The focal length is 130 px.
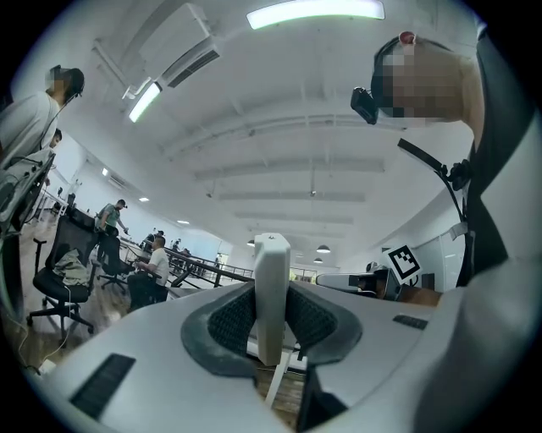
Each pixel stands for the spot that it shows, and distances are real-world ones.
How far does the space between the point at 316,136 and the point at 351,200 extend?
2.544 meters

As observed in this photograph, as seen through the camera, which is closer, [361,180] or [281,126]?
[281,126]

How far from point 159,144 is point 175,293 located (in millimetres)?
4218

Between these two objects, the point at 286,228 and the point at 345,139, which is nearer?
the point at 345,139

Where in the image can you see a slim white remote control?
[272, 284]

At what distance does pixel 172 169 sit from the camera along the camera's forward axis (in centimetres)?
367.4

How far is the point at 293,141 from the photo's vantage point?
2.573m

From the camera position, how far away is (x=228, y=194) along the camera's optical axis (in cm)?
539.7

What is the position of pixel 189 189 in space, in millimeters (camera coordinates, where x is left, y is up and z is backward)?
(3259, 1125, -4591)

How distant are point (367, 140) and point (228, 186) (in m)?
4.603

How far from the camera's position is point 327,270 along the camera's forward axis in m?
6.847

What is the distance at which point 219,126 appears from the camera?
221.0cm

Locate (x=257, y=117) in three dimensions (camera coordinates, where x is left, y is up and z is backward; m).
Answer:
(0.242, 1.809, -1.964)

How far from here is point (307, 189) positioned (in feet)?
13.374

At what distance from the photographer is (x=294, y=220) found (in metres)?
6.008

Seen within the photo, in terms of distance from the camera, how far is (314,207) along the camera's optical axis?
4.860 meters

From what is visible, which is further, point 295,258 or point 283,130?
point 295,258

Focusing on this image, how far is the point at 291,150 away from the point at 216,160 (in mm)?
2206
